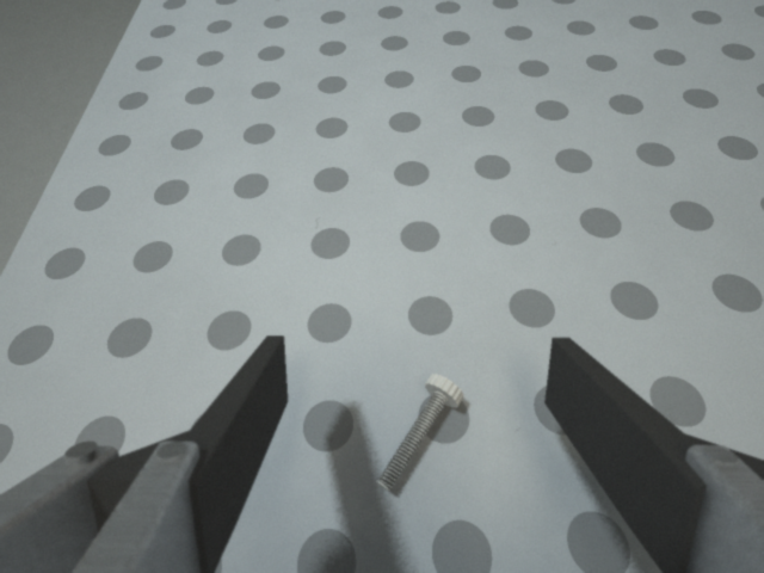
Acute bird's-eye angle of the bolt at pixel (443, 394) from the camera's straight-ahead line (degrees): 40
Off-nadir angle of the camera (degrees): 32
